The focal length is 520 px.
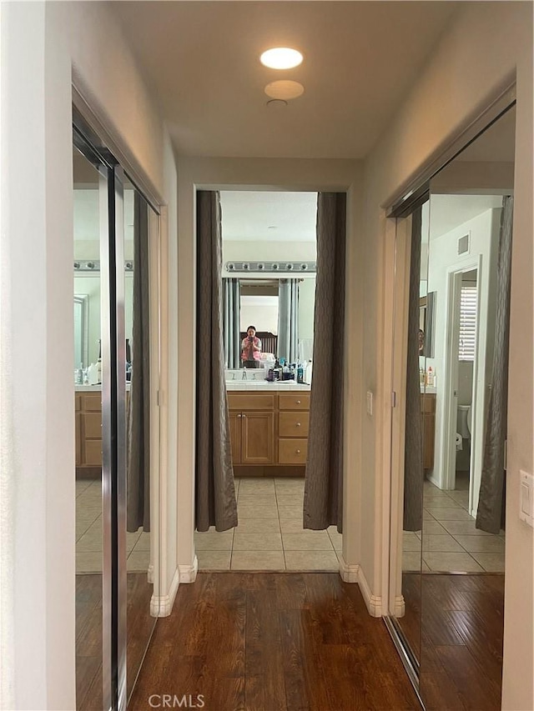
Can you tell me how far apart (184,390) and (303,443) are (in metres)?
2.33

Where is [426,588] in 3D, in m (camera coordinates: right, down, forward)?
(0.62, 0.90, 2.01)

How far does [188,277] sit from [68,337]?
1765 mm

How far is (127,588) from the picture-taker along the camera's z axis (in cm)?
198

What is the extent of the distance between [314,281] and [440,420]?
4113 millimetres

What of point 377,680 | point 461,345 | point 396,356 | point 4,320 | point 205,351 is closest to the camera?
point 4,320

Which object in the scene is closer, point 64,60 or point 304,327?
point 64,60

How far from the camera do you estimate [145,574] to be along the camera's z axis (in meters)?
2.29

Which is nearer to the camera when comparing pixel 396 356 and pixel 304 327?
pixel 396 356

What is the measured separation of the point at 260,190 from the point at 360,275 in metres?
0.74

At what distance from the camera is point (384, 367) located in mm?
2529

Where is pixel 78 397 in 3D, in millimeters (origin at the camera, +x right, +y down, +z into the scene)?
(-510, 113, 1408)

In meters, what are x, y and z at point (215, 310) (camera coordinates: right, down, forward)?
(-0.31, -0.27, 3.16)

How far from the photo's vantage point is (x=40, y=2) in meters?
0.96

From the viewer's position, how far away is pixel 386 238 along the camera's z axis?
2.53 meters

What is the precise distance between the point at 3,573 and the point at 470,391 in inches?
53.0

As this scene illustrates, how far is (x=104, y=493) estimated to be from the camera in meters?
1.71

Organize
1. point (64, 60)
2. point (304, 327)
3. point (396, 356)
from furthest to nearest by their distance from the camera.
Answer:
point (304, 327)
point (396, 356)
point (64, 60)

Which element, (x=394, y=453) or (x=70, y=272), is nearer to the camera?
(x=70, y=272)

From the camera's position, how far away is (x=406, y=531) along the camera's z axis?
2.39 m

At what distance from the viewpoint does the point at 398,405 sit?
2.49 metres

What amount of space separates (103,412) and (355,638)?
1639 mm

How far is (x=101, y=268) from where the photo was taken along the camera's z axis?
63.5 inches
